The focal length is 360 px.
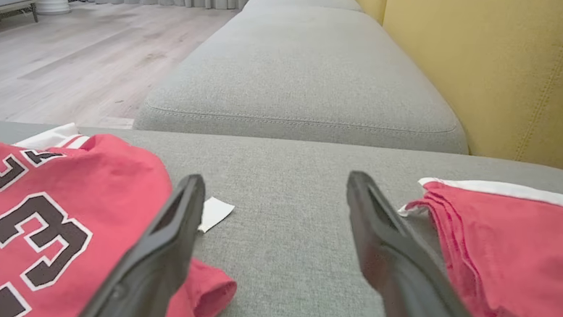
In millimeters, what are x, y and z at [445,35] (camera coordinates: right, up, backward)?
(355, 266, -778)

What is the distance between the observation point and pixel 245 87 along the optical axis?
611 millimetres

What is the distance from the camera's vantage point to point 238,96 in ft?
1.935

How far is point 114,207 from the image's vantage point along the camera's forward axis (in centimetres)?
23.3

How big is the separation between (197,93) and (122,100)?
981 millimetres

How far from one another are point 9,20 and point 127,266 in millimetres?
3425

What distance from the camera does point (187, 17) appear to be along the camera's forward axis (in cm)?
301.0

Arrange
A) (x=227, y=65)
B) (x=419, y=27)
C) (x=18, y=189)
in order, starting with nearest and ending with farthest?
1. (x=18, y=189)
2. (x=227, y=65)
3. (x=419, y=27)

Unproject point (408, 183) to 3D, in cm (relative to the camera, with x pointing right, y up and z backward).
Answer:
(12.1, -2.4, -34.6)

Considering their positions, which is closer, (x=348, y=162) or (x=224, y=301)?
(x=224, y=301)

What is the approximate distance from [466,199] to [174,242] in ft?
0.769

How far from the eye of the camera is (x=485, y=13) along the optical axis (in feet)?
2.033

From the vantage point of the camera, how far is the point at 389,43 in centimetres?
97.1

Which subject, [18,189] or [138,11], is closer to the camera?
[18,189]

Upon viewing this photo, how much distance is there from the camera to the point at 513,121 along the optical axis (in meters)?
0.533

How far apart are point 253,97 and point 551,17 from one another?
0.427 m

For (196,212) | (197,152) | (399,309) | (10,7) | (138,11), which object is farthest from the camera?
(138,11)

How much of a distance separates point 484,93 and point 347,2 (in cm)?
131.0

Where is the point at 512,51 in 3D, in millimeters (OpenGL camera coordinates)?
(343, 158, -534)

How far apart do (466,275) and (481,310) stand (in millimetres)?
20

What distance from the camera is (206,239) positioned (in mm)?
251

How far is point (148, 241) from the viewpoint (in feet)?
0.271

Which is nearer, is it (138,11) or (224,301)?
(224,301)
